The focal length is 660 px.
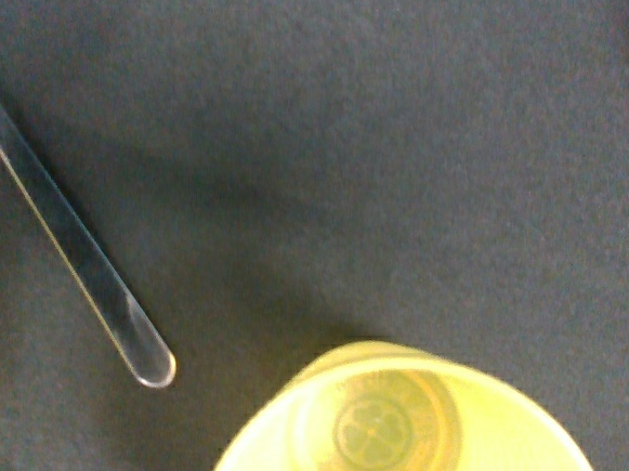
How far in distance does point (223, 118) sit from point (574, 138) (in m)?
0.108

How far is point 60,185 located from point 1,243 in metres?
0.026

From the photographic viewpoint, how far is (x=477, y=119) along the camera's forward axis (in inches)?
8.05

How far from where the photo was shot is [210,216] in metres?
0.206

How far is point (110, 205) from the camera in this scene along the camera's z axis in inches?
8.16

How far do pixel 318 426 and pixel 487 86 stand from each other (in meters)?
0.117

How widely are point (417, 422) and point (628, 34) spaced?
0.135m

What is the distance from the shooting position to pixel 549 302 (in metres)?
0.203

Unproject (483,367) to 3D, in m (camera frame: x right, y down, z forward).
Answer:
(0.052, 0.041, 0.204)

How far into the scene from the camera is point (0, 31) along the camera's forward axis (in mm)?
209

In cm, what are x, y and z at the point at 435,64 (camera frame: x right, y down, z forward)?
(3.8, -5.3, 20.5)

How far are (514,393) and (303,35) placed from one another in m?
0.131

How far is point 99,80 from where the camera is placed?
0.208 meters

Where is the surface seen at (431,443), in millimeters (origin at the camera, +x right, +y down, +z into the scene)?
(36, 64, 202)

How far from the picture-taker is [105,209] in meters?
0.207

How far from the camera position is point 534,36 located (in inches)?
8.05

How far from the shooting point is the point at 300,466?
7.92 inches

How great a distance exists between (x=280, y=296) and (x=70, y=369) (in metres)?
0.070
